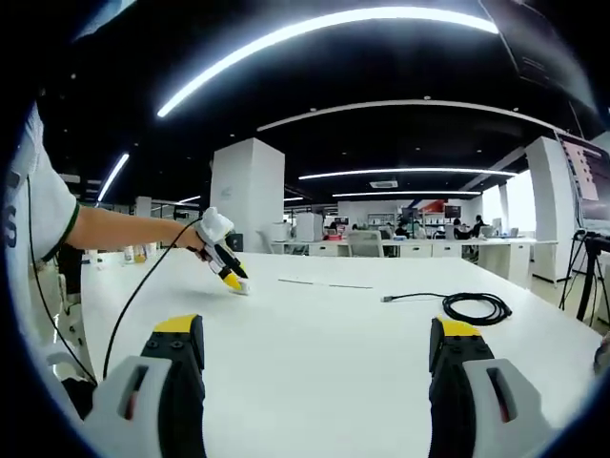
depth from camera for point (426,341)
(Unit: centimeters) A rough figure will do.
That's 22 cm.
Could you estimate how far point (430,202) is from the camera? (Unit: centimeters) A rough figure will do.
Close to 508 cm.
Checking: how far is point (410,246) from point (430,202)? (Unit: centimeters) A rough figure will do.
Approximately 372 cm.
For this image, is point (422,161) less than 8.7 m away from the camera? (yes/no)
Yes
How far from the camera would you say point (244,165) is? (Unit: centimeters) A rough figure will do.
It's about 320 cm away.
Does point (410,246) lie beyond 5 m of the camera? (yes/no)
No
